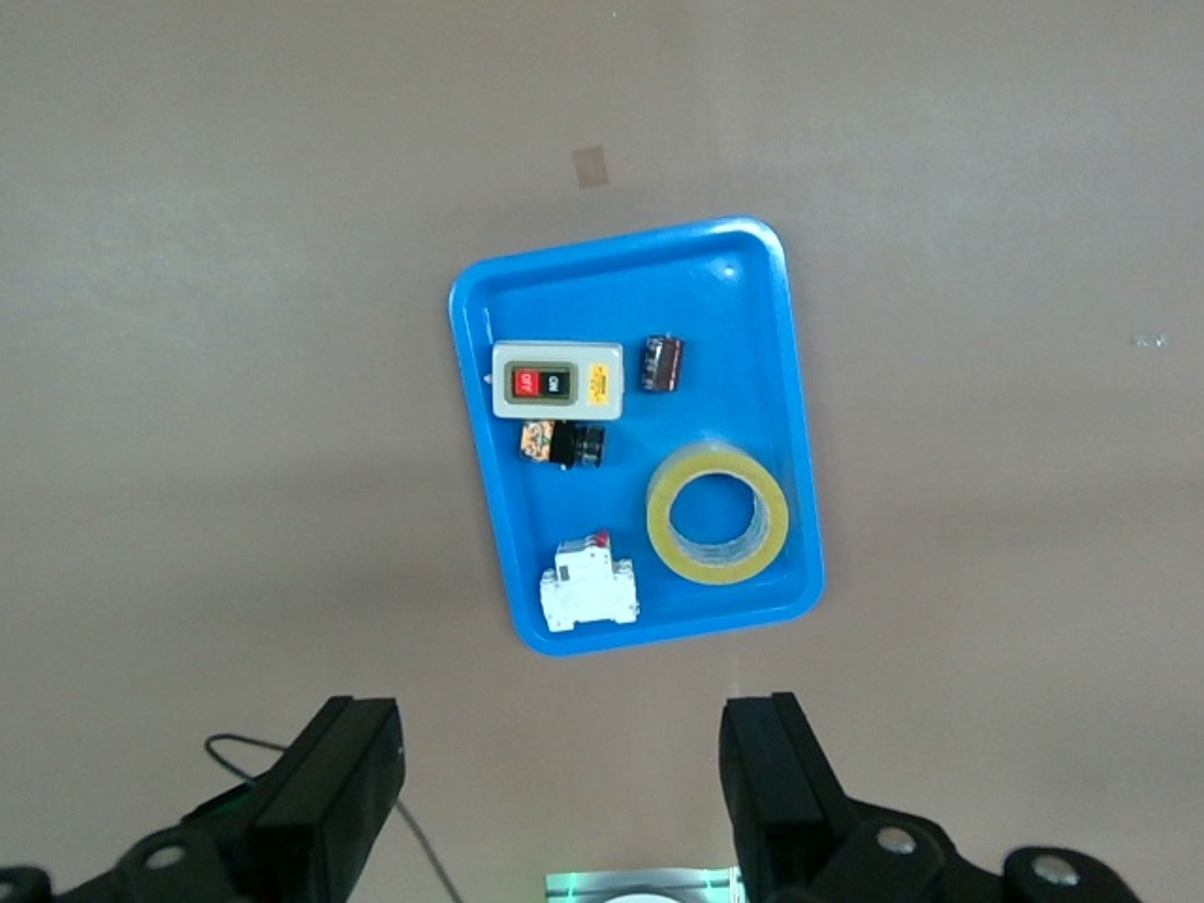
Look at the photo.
A tally swapped the sizes of the two items. Which item, the blue tray @ (704, 283) or the tape, did it record as the large one?
Answer:
the tape
For the sentence 'the tape is ___ than the blue tray @ (704, 283)', which word would give a correct statement, bigger or smaller?
Answer:
smaller
